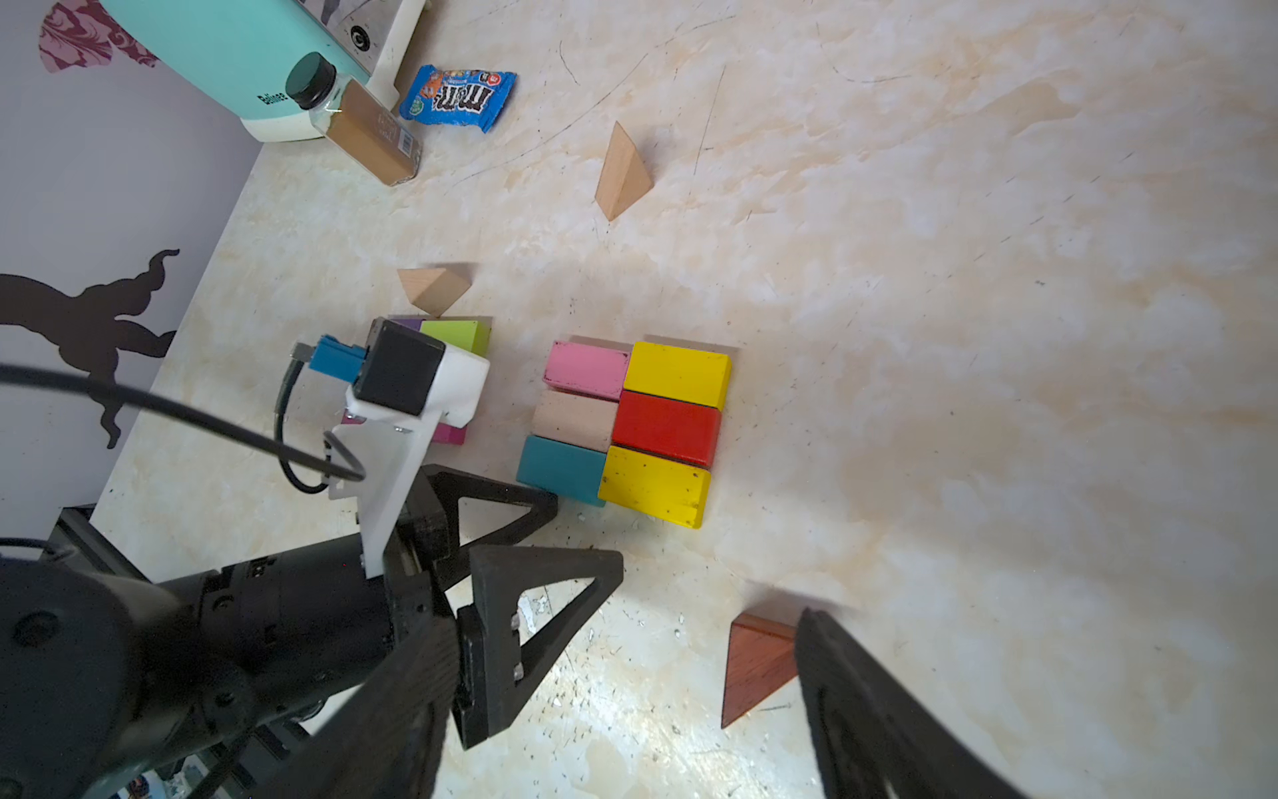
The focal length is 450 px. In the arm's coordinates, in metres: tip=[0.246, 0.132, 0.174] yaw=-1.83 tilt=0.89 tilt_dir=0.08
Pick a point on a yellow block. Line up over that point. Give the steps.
Yellow block: pixel (659, 487)
Going straight down, the gripper lands at: (745, 596)
Error right in the picture ≈ -0.041 m
Error up in the picture ≈ 0.053 m
Picture right, in the arm's axes = (cos(yaw), sin(yaw)) = (cos(-1.83), sin(-1.83)) = (-0.256, -0.967)
Picture up, in the arm's axes = (-sin(yaw), cos(yaw)) = (0.967, -0.256)
Move = error right × picture right + error up × picture up = -0.041 × (-0.256, -0.967) + 0.053 × (0.967, -0.256) = (0.062, 0.026) m
Target = tip + move = (0.246, 0.132) + (0.062, 0.026) = (0.308, 0.158) m
Length of the move = √(0.062² + 0.026²) = 0.067 m
Lined up before the move (within 0.02 m)? 0.067 ≥ 0.02, so no
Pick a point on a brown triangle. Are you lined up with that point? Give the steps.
Brown triangle: pixel (761, 670)
Going straight down, the gripper lands at: (745, 596)
Error right in the picture ≈ 0.009 m
Error up in the picture ≈ -0.027 m
Picture right, in the arm's axes = (cos(yaw), sin(yaw)) = (cos(-1.83), sin(-1.83)) = (-0.256, -0.967)
Picture up, in the arm's axes = (-sin(yaw), cos(yaw)) = (0.967, -0.256)
Move = error right × picture right + error up × picture up = 0.009 × (-0.256, -0.967) + (-0.027) × (0.967, -0.256) = (-0.028, -0.002) m
Target = tip + move = (0.246, 0.132) + (-0.028, -0.002) = (0.218, 0.130) m
Length of the move = √((-0.028)² + (-0.002)²) = 0.028 m
Lined up (within 0.02 m)? 0.028 ≥ 0.02, so no
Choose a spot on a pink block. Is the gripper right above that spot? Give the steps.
Pink block: pixel (583, 370)
Going straight down, the gripper lands at: (745, 596)
Error right in the picture ≈ -0.091 m
Error up in the picture ≈ 0.127 m
Picture right, in the arm's axes = (cos(yaw), sin(yaw)) = (cos(-1.83), sin(-1.83)) = (-0.256, -0.967)
Picture up, in the arm's axes = (-sin(yaw), cos(yaw)) = (0.967, -0.256)
Move = error right × picture right + error up × picture up = -0.091 × (-0.256, -0.967) + 0.127 × (0.967, -0.256) = (0.146, 0.055) m
Target = tip + move = (0.246, 0.132) + (0.146, 0.055) = (0.392, 0.187) m
Length of the move = √(0.146² + 0.055²) = 0.156 m
Lined up (within 0.02 m)? 0.156 ≥ 0.02, so no
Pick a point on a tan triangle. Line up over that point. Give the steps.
Tan triangle: pixel (623, 178)
Going straight down, the gripper lands at: (745, 596)
Error right in the picture ≈ -0.056 m
Error up in the picture ≈ 0.250 m
Picture right, in the arm's axes = (cos(yaw), sin(yaw)) = (cos(-1.83), sin(-1.83)) = (-0.256, -0.967)
Picture up, in the arm's axes = (-sin(yaw), cos(yaw)) = (0.967, -0.256)
Move = error right × picture right + error up × picture up = -0.056 × (-0.256, -0.967) + 0.250 × (0.967, -0.256) = (0.256, -0.010) m
Target = tip + move = (0.246, 0.132) + (0.256, -0.010) = (0.502, 0.122) m
Length of the move = √(0.256² + (-0.010)²) = 0.256 m
Lined up before the move (within 0.02 m)? 0.256 ≥ 0.02, so no
